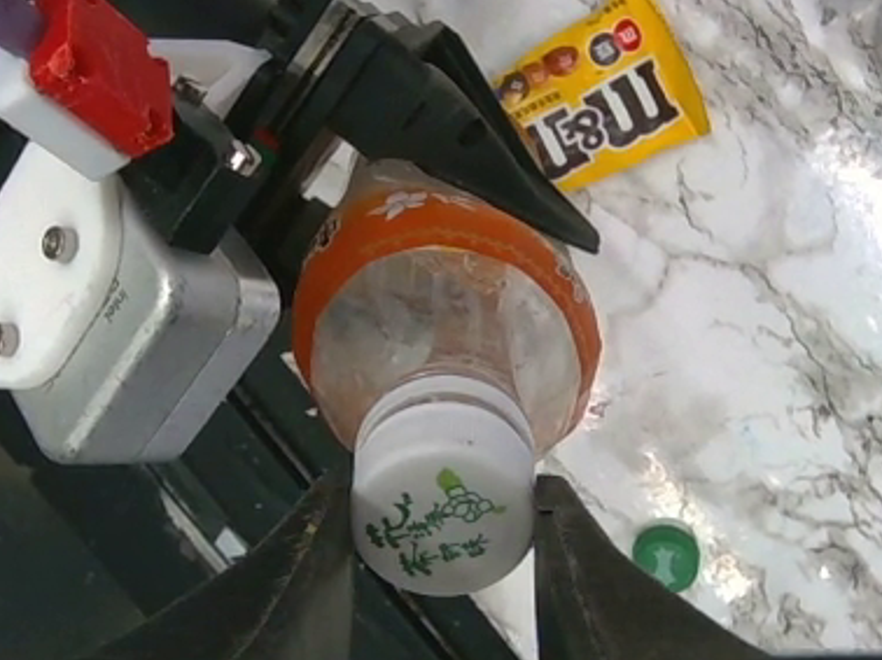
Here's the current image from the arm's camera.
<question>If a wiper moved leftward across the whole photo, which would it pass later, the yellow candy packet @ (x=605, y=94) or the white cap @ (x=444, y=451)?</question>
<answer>the white cap</answer>
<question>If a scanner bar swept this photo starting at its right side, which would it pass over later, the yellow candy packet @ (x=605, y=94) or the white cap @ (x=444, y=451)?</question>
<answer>the white cap</answer>
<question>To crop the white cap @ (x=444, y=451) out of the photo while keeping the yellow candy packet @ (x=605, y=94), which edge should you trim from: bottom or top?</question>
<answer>bottom</answer>
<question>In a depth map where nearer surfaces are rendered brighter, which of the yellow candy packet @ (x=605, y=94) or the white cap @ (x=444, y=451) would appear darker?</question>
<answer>the yellow candy packet</answer>
